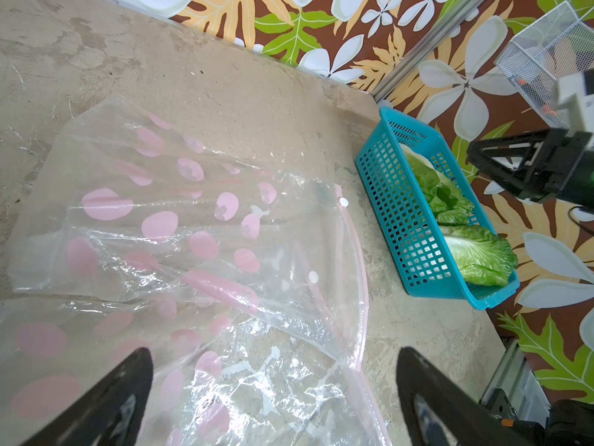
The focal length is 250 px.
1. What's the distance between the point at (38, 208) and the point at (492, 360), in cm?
~77 centimeters
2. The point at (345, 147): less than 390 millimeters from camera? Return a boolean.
false
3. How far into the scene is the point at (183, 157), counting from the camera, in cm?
The point at (183, 157) sits about 30 centimeters away.
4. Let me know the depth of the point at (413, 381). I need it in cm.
Approximately 9 centimeters.
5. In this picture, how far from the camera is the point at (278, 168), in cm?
Maybe 39 centimeters.
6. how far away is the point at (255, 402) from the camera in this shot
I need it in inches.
The point at (255, 402) sits about 10 inches away.
